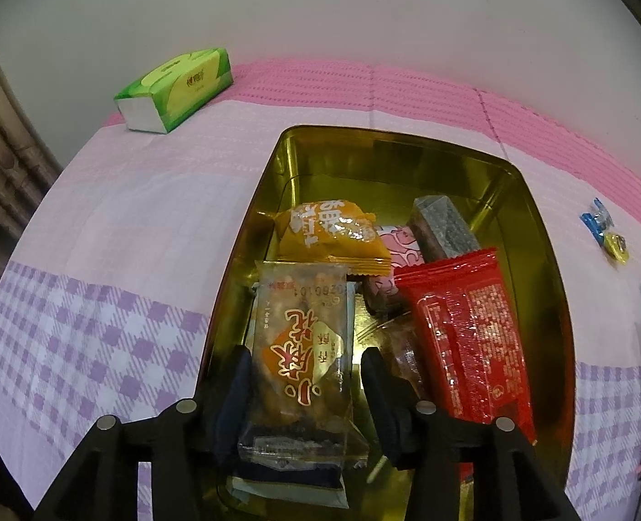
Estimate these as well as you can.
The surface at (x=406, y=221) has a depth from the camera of 20.8 centimeters.
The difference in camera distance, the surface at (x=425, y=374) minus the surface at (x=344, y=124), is -15.6 centimeters.
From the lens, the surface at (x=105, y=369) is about 14.8 centimeters away.
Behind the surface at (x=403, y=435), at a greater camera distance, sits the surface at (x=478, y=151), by 11.4 centimeters.
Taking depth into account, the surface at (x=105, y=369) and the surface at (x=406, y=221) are 25.2 centimeters apart.
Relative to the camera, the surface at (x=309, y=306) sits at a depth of 13.8 centimeters.
